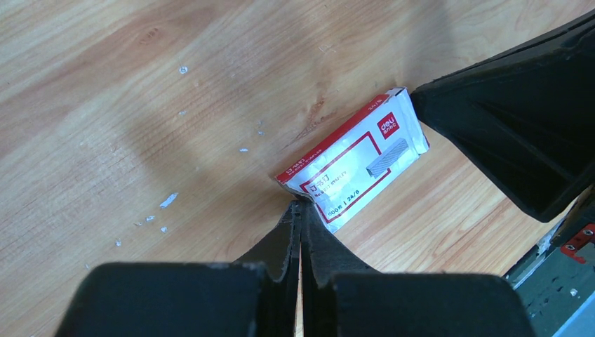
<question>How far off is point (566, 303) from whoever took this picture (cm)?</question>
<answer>Point (566, 303) sits about 28.6 centimeters away.</answer>
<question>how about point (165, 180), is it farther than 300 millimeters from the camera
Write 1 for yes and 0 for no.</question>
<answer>0</answer>
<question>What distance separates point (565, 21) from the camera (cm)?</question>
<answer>Point (565, 21) sits about 19.3 centimeters away.</answer>
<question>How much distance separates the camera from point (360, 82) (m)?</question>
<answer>Its depth is about 0.149 meters.</answer>
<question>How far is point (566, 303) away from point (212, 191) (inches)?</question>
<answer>Around 13.7 inches, point to point.</answer>
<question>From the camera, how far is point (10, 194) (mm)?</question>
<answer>Point (10, 194) sits about 107 millimeters away.</answer>
